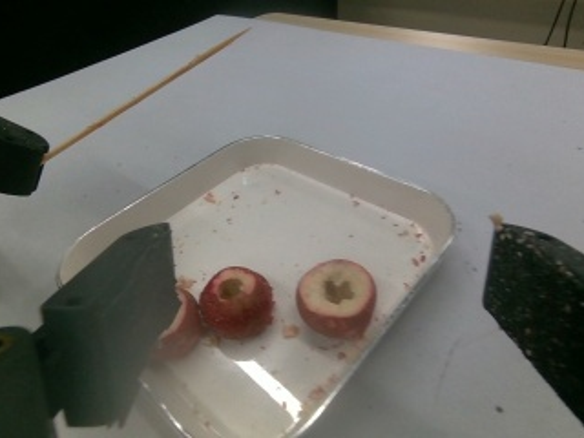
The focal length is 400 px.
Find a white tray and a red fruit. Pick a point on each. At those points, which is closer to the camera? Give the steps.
White tray: pixel (276, 207), depth ~ 22.6 cm
Red fruit: pixel (236, 296), depth ~ 15.7 cm
Compare the depths: 15.7 < 22.6
Closer: red fruit
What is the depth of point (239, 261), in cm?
19.7
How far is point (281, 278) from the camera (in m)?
0.185
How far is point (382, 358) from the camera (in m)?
0.153
